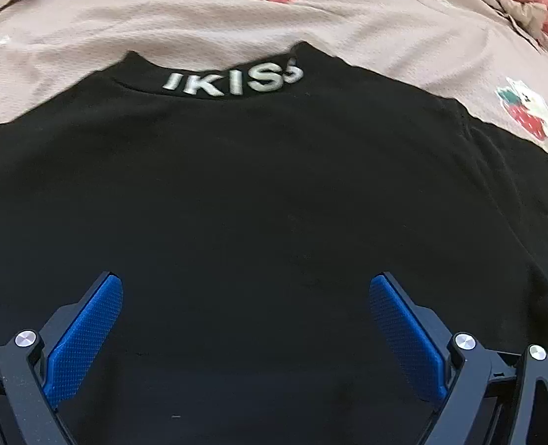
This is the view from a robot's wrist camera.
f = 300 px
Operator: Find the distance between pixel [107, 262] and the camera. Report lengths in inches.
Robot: 4.9 inches
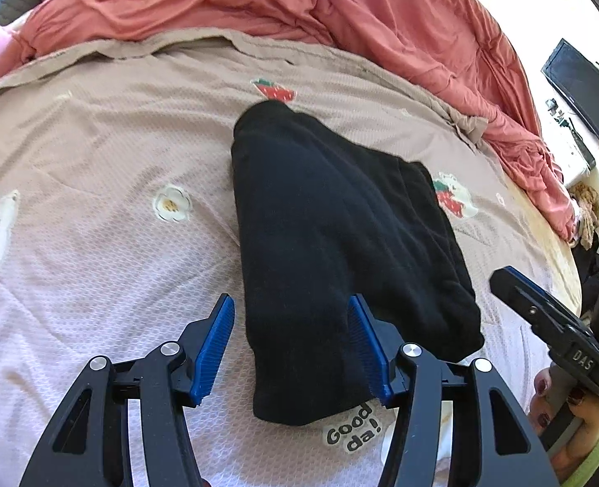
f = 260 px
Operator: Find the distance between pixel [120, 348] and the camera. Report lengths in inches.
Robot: 4.9 inches
